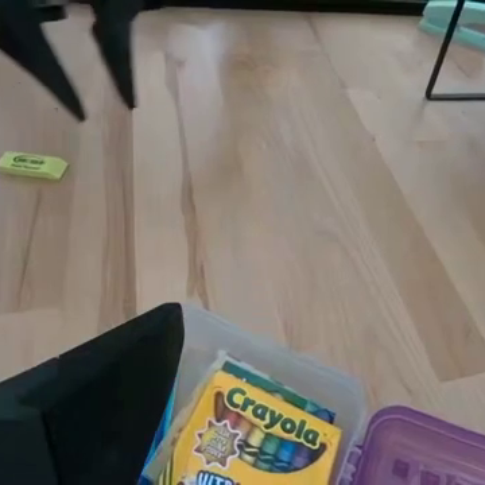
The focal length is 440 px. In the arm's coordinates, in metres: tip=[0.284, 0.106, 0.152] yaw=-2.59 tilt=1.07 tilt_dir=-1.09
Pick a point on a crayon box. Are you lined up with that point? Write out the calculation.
Crayon box: at (262, 435)
Going straight down, the gripper lands at: (289, 454)
Offset right in the picture ≈ -0.014 m
Offset up in the picture ≈ 0.008 m
Picture right, in the arm's axes = (cos(yaw), sin(yaw)) = (cos(-2.59), sin(-2.59)) = (-0.852, -0.524)
Picture up, in the arm's axes = (-sin(yaw), cos(yaw)) = (0.524, -0.852)
Move = offset right × picture right + offset up × picture up = -0.014 × (-0.852, -0.524) + 0.008 × (0.524, -0.852) = (0.016, 0.001) m
Goal = tip + move = (0.284, 0.106) + (0.016, 0.001) = (0.300, 0.107) m
Length of the move = √(0.016² + 0.001²) = 0.016 m
Lined up (within 0.02 m)? 0.016 < 0.02, so yes
